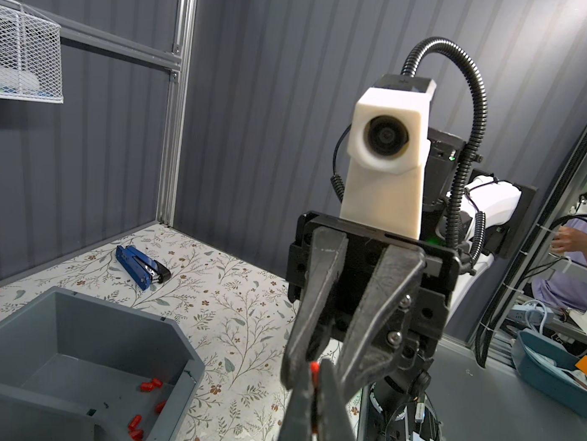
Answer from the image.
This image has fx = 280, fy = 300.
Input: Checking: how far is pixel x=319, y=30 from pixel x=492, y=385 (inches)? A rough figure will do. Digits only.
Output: 36
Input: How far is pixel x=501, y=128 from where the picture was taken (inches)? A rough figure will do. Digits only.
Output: 24
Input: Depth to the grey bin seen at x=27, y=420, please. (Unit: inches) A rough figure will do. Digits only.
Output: 13
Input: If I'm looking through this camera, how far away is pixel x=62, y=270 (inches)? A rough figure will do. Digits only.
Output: 26
